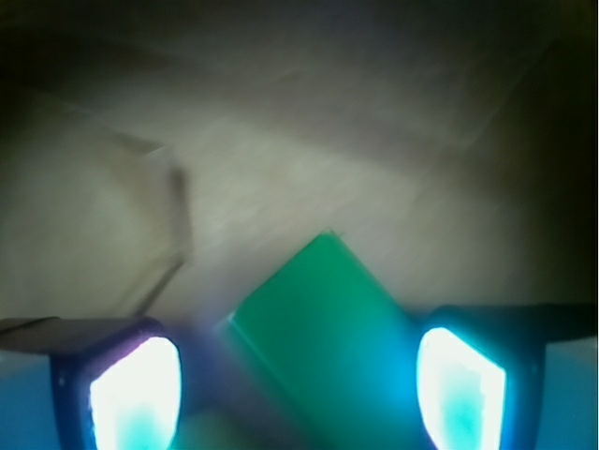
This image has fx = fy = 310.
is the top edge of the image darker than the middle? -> Yes, the top edge is in dark shadow.
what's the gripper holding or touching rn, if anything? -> It doesn't appear to be holding anything; the jaws are open with a green block in view between them.
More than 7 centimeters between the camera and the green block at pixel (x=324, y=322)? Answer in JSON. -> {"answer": true}
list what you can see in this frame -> A green block, two gripper fingers with bright glowing faces, and a dim greyish-beige background with some creases or edges.
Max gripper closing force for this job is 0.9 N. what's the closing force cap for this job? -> 0.9 N
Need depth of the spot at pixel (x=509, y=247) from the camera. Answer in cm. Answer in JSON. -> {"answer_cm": 11.6}
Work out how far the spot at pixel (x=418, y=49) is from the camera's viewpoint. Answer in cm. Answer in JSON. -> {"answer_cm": 12.5}
